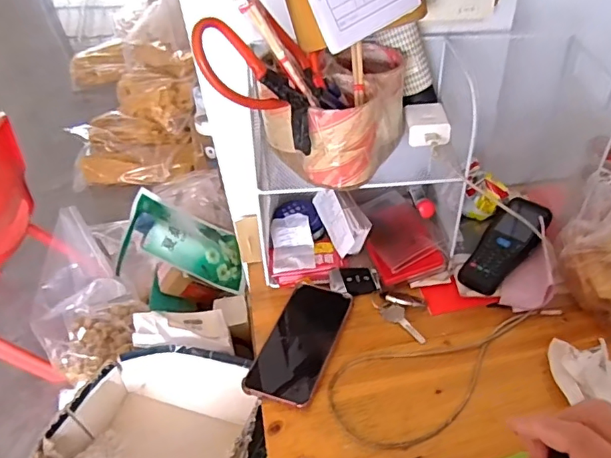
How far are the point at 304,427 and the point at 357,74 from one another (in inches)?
14.50

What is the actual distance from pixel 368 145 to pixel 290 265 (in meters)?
0.204

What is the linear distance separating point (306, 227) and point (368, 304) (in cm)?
13.8

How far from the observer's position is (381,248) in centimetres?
70.7

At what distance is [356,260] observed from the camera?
672mm

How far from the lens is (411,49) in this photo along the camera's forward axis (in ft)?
1.938

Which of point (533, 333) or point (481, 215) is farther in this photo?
point (481, 215)

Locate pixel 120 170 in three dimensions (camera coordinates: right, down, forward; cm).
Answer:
(-55.0, -16.8, 163.6)

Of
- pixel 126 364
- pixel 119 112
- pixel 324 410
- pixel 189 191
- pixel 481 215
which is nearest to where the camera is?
pixel 324 410

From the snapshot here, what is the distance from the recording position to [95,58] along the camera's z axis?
2109 mm

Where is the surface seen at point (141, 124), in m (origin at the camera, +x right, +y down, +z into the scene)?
(-0.481, -0.305, 1.628)

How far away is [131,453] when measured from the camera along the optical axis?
768 millimetres

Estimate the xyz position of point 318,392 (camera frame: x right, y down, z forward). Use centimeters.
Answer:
(1.4, 17.8, 53.4)

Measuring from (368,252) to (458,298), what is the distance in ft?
0.442

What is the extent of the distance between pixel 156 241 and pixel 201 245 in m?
0.094

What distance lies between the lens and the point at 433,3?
0.591 m

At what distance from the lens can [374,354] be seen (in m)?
0.565

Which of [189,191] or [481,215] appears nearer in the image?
[481,215]

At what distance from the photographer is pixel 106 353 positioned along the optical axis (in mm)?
1045

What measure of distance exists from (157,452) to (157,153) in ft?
3.489

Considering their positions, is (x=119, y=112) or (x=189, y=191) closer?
(x=189, y=191)

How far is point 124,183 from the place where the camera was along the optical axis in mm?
1642

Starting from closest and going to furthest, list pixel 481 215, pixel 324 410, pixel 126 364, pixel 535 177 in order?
pixel 324 410 < pixel 481 215 < pixel 535 177 < pixel 126 364
